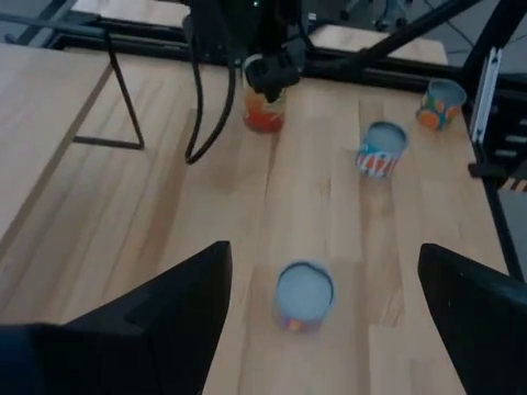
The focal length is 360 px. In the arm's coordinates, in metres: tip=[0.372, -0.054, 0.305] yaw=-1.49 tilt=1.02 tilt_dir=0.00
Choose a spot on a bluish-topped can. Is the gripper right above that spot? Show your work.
Bluish-topped can: pixel (306, 295)
Where the gripper would land: below the image
Gap right in the image ≈ 0.025 m
Gap up in the image ≈ 0.100 m
Image right, in the arm's axes = (cos(yaw), sin(yaw)) = (cos(-1.49), sin(-1.49)) = (0.081, -0.997)
Image up, in the arm's axes = (-sin(yaw), cos(yaw)) = (0.997, 0.081)
Move = gap right · image right + gap up · image up = 0.025 · (0.081, -0.997) + 0.100 · (0.997, 0.081) = (0.102, -0.017) m
Goal = tip + move = (0.372, -0.054) + (0.102, -0.017) = (0.474, -0.071) m
Length of the move = √(0.102² + (-0.017)²) = 0.103 m
Lined up (within 0.02 m)? 0.103 ≥ 0.02, so no
